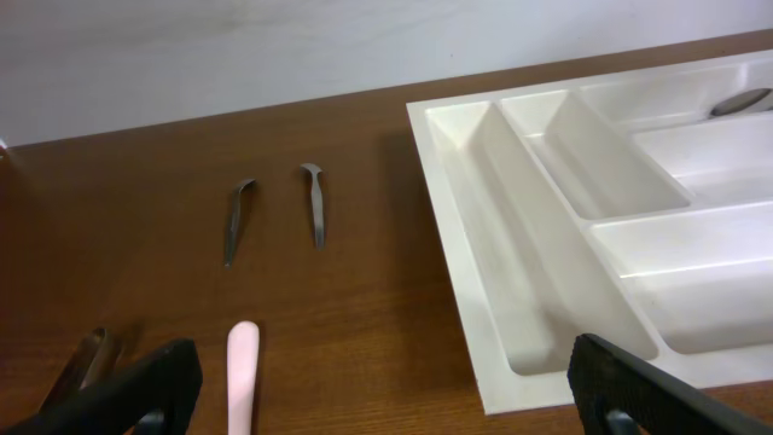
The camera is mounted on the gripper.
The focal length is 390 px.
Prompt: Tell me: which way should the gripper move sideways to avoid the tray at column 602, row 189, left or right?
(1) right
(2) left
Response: (2) left

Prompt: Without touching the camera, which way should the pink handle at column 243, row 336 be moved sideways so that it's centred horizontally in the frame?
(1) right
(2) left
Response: (1) right

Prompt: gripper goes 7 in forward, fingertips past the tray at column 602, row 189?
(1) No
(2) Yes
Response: (1) No

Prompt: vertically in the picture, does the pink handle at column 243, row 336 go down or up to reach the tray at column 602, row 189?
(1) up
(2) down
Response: (1) up

